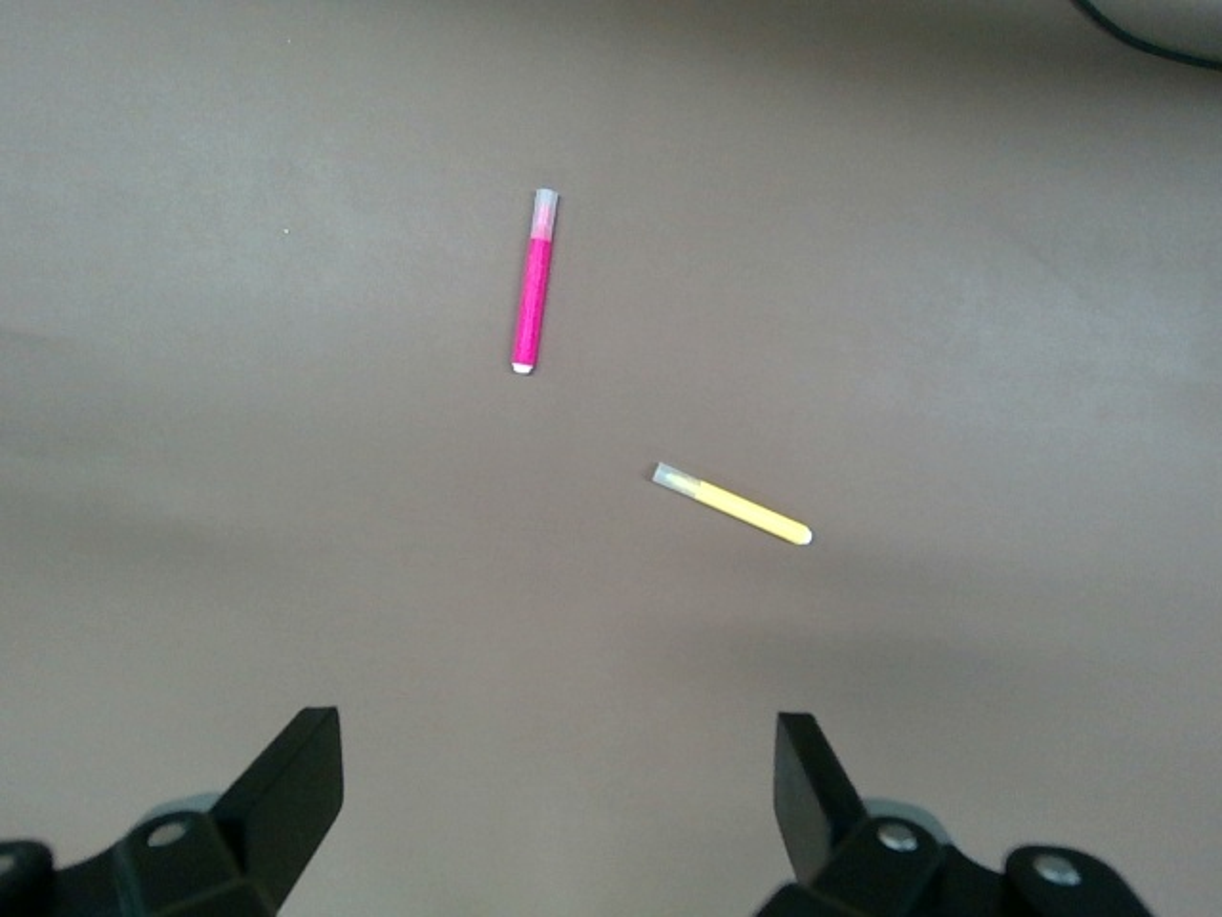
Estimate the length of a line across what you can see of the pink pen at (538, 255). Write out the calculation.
Actual size: about 13.5 cm
Edge pixels: (522, 374), (547, 190)
Size in pixels = sqrt((547 - 522)^2 + (374 - 190)^2) = 186 px
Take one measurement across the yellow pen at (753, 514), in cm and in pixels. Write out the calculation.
Actual size: about 13.5 cm
Edge pixels: (655, 470), (812, 540)
Size in pixels = sqrt((812 - 655)^2 + (540 - 470)^2) = 172 px
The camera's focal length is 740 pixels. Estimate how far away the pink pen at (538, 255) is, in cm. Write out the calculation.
Distance = focal length * actual size / size in pixels = 740 * 13.5 / 186 = 53.7 cm
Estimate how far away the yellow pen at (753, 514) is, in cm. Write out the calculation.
Distance = focal length * actual size / size in pixels = 740 * 13.5 / 172 = 58.1 cm
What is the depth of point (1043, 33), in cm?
53.2
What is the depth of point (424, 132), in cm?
53.3
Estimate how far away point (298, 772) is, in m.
0.128
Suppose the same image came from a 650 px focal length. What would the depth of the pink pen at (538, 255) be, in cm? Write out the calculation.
Distance = focal length * actual size / size in pixels = 650 * 13.5 / 186 = 47.2 cm
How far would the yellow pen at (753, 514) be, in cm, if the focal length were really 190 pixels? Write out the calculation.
Distance = focal length * actual size / size in pixels = 190 * 13.5 / 172 = 14.9 cm
